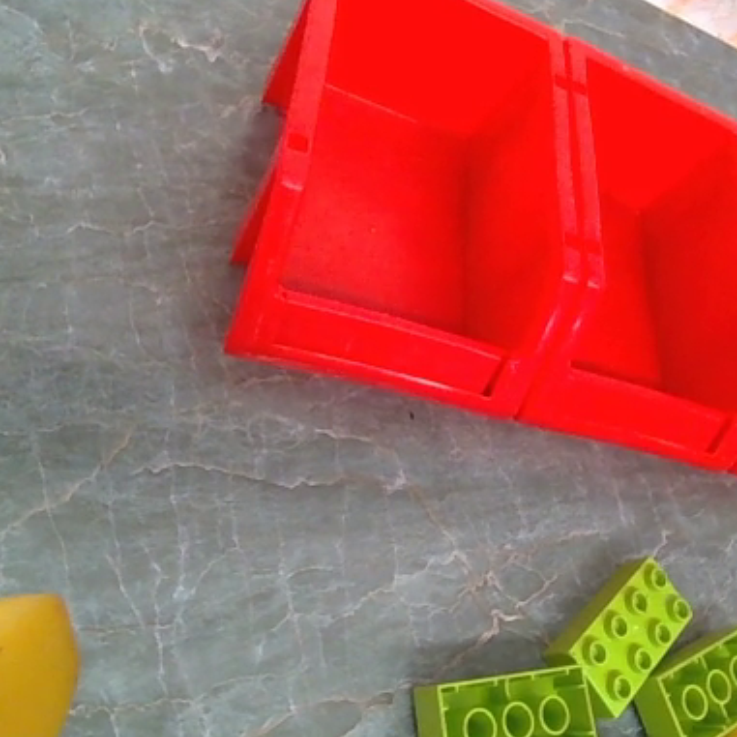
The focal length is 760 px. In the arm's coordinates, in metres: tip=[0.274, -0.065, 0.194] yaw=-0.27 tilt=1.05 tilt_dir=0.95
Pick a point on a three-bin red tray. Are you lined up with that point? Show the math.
Three-bin red tray: pixel (500, 225)
Where the gripper would land if lowered straight down: (149, 708)
Offset right in the image ≈ 0.113 m
Offset up in the image ≈ 0.202 m
Image right, in the arm's axes = (cos(yaw), sin(yaw)) = (cos(-0.27), sin(-0.27)) = (0.964, -0.267)
Image up, in the arm's axes = (-sin(yaw), cos(yaw)) = (0.267, 0.964)
Move = offset right * image right + offset up * image up = 0.113 * (0.964, -0.267) + 0.202 * (0.267, 0.964) = (0.163, 0.165) m
New position = tip + move = (0.274, -0.065) + (0.163, 0.165) = (0.437, 0.100) m
Distance to move = sqrt(0.163^2 + 0.165^2) = 0.232 m
Lined up (within 0.02 m)? 0.232 >= 0.02, so no
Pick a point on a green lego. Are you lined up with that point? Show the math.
Green lego: pixel (631, 621)
Where the gripper would land if lowered straight down: (149, 708)
Offset right in the image ≈ 0.181 m
Offset up in the image ≈ 0.036 m
Image right, in the arm's axes = (cos(yaw), sin(yaw)) = (cos(-0.27), sin(-0.27)) = (0.964, -0.267)
Image up, in the arm's axes = (-sin(yaw), cos(yaw)) = (0.267, 0.964)
Move = offset right * image right + offset up * image up = 0.181 * (0.964, -0.267) + 0.036 * (0.267, 0.964) = (0.184, -0.014) m
New position = tip + move = (0.274, -0.065) + (0.184, -0.014) = (0.458, -0.079) m
Distance to move = sqrt(0.184^2 + (-0.014)^2) = 0.185 m
Lined up (within 0.02 m)? 0.185 >= 0.02, so no
